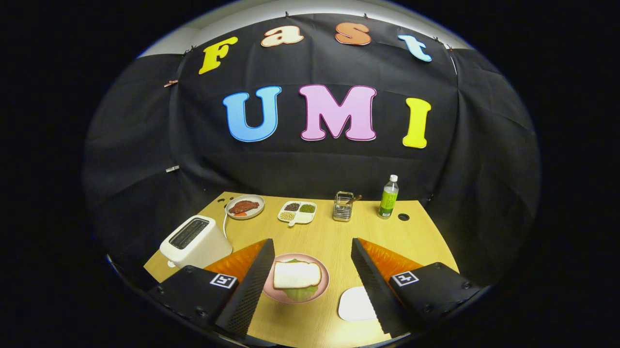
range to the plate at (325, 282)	13.2 inches
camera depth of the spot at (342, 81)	22.2 inches
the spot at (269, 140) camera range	29.2 inches
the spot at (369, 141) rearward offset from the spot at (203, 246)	14.8 inches
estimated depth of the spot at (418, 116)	23.1 inches
